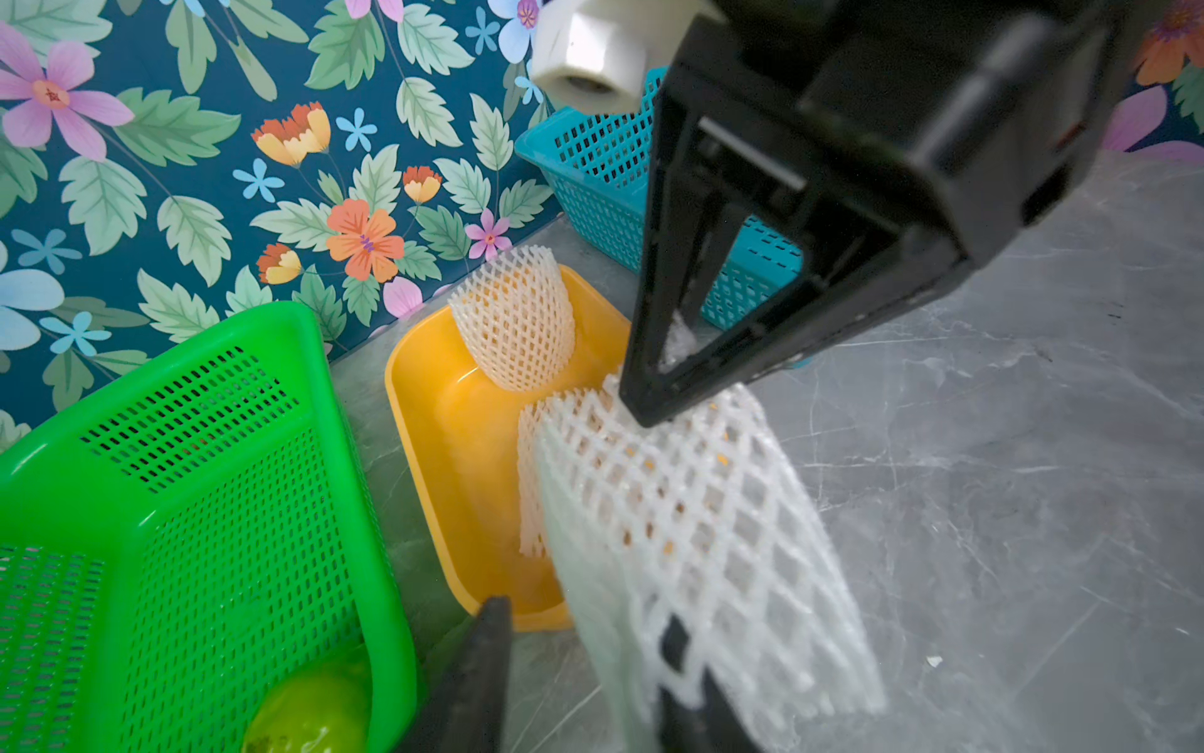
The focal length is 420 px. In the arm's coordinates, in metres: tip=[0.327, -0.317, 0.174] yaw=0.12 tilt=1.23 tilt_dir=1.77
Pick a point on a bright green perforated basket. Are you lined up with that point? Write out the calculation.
Bright green perforated basket: at (194, 563)
Where the gripper would land, going straight down: (654, 716)
Offset right in the picture: about -0.339 m
Offset up in the picture: about 0.096 m
Picture right, in the arm's axes = (cos(yaw), sin(yaw)) = (cos(0.12), sin(0.12)) = (0.993, 0.120)
Picture up, in the arm's axes = (-sin(yaw), cos(yaw)) = (-0.120, 0.993)
Move = offset right * picture right + offset up * picture up = -0.339 * (0.993, 0.120) + 0.096 * (-0.120, 0.993) = (-0.348, 0.055) m
Goal = tip + move = (0.327, -0.317) + (-0.348, 0.055) = (-0.021, -0.262) m
Distance to move = sqrt((-0.348)^2 + 0.055^2) = 0.352 m
Lined up (within 0.02 m)? 0.352 >= 0.02, so no
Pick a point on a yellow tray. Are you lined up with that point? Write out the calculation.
Yellow tray: at (453, 411)
Where the gripper would land, going straight down: (654, 716)
Offset right in the picture: about -0.145 m
Offset up in the picture: about 0.196 m
Picture right, in the arm's axes = (cos(yaw), sin(yaw)) = (cos(0.12), sin(0.12)) = (0.993, 0.120)
Picture up, in the arm's axes = (-sin(yaw), cos(yaw)) = (-0.120, 0.993)
Move = offset right * picture right + offset up * picture up = -0.145 * (0.993, 0.120) + 0.196 * (-0.120, 0.993) = (-0.168, 0.177) m
Goal = tip + move = (0.327, -0.317) + (-0.168, 0.177) = (0.159, -0.140) m
Distance to move = sqrt((-0.168)^2 + 0.177^2) = 0.244 m
Lined up (within 0.02 m)? 0.244 >= 0.02, so no
